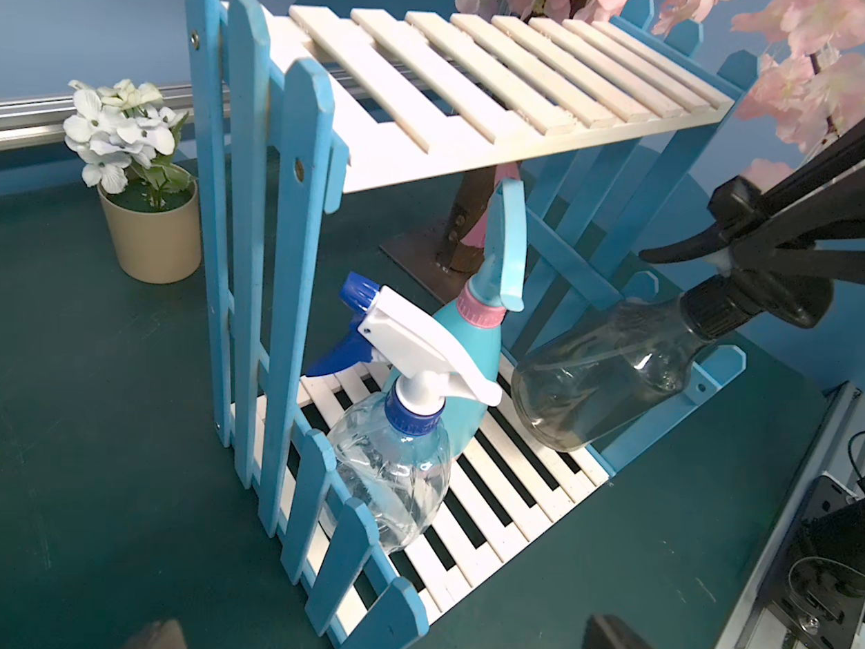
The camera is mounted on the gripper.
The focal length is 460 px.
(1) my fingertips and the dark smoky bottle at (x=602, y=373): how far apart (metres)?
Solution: approximately 0.271 m
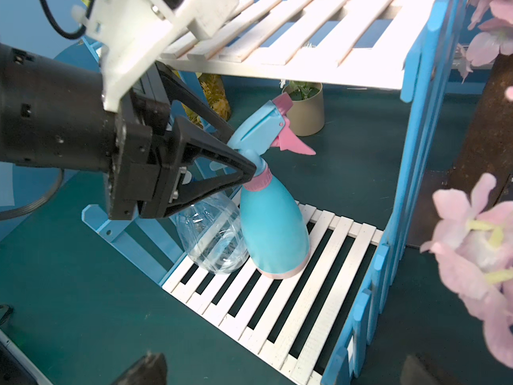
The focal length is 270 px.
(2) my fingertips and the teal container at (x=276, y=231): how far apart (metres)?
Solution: approximately 0.218 m
